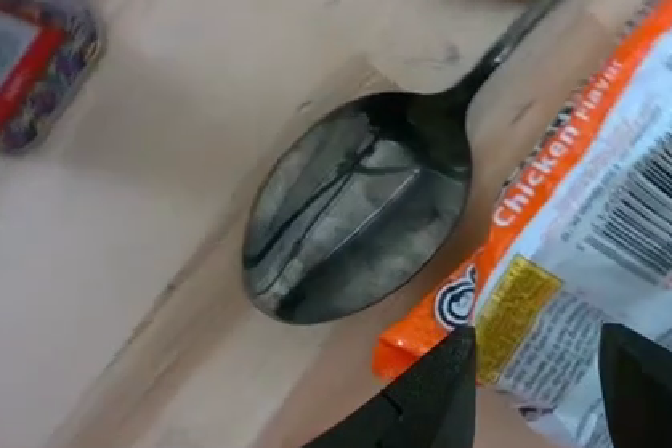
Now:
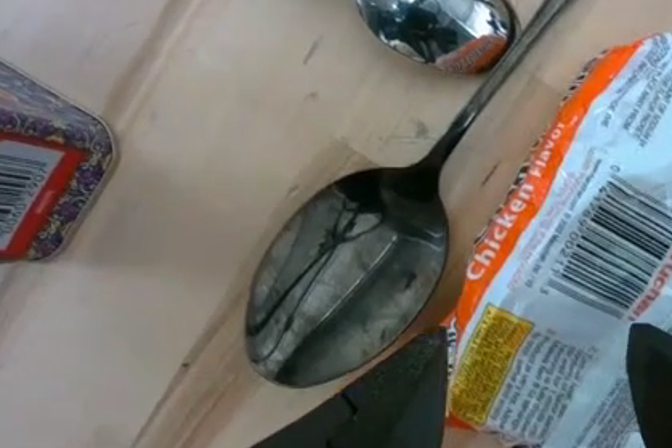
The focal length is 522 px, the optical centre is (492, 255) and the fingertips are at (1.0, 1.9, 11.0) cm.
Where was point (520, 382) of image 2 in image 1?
[540, 342]
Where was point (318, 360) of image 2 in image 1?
[319, 298]
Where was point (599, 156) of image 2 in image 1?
[658, 103]
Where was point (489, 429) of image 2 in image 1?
[500, 388]
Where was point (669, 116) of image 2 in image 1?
out of view
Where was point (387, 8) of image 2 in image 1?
out of view
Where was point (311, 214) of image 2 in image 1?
[329, 133]
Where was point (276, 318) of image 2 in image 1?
[276, 250]
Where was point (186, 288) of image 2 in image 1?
[176, 204]
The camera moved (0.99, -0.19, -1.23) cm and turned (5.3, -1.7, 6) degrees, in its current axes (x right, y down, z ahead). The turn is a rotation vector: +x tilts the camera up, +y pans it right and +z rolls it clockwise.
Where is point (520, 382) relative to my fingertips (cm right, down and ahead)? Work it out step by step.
Match in image 1: (540, 342)
Lens distortion: small
Corrected for the turn = (540, 342) rotated by (-5.3, 1.7, -6) degrees = (568, 386)
Shift in x = 568 − 520 = 48 px
Pixels from centre = 568 − 492 = 76 px
Depth = (focal length × move right − pixels from centre × move ahead) ÷ shift = (522 × 0.99 − 76 × (-1.23)) ÷ 48 = (516.78 − (-93.48)) ÷ 48 = 610.26 ÷ 48 = 12.7 cm
Right of the camera = (x − centre x) × depth ÷ focal length = (520 − 492) × 12.7 ÷ 522 = 0.7 cm
Down from the camera = (y − centre y) × depth ÷ focal length = (382 − 255) × 12.7 ÷ 522 = 3.1 cm
Offset = (right, down, depth) − fingertips = (0.7, 3.1, 12.7) − (1.0, 1.9, 11.0) = (-0.3, 1.2, 1.7) cm
Between the fingers? maybe
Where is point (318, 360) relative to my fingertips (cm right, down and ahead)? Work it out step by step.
Match in image 1: (319, 298)
Lens distortion: small
Corrected for the turn = (319, 298) rotated by (-5.3, 1.7, -6) degrees = (342, 364)
Shift in x = 342 − 318 = 24 px
Pixels from centre = 342 − 492 = -150 px
Depth = (focal length × move right − pixels from centre × move ahead) ÷ shift = (522 × 0.99 − (-150) × (-1.23)) ÷ 24 = (516.78 − 184.5) ÷ 24 = 332.28 ÷ 24 = 13.8 cm
Right of the camera = (x − centre x) × depth ÷ focal length = (318 − 492) × 13.8 ÷ 522 = -4.6 cm
Down from the camera = (y − centre y) × depth ÷ focal length = (360 − 255) × 13.8 ÷ 522 = 2.8 cm
Offset = (right, down, depth) − fingertips = (-4.6, 2.8, 13.8) − (1.0, 1.9, 11.0) = (-5.6, 0.9, 2.8) cm
Between the fingers? no
